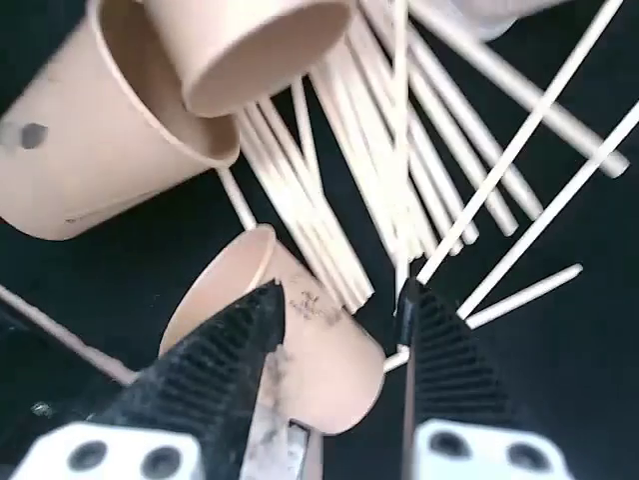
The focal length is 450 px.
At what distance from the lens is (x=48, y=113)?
6.46 inches

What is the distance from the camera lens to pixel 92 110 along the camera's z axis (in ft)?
0.509

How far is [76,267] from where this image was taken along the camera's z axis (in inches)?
9.53

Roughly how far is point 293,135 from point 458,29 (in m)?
0.090

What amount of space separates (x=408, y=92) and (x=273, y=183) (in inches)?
3.11

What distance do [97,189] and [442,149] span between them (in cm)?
15.7

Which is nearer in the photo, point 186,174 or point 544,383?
point 186,174

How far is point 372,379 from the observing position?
0.707 feet

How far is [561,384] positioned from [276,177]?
201 mm

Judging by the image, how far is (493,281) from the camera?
0.241m

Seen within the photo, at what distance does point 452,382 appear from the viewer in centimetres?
9.3

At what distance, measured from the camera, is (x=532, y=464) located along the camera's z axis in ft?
0.240

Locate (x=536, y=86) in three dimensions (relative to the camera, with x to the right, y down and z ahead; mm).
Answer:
(105, -69, 215)

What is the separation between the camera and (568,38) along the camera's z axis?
21.0cm

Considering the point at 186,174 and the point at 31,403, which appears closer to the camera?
the point at 186,174

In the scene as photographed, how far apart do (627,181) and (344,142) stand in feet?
0.474

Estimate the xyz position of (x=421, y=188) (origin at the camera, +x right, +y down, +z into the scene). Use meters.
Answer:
(0.054, -0.023, 0.228)

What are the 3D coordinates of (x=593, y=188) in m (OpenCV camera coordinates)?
(0.141, -0.023, 0.230)

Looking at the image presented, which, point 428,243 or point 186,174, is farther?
point 428,243

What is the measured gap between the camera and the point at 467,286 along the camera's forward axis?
9.61 inches

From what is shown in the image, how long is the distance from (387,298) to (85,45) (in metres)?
0.179
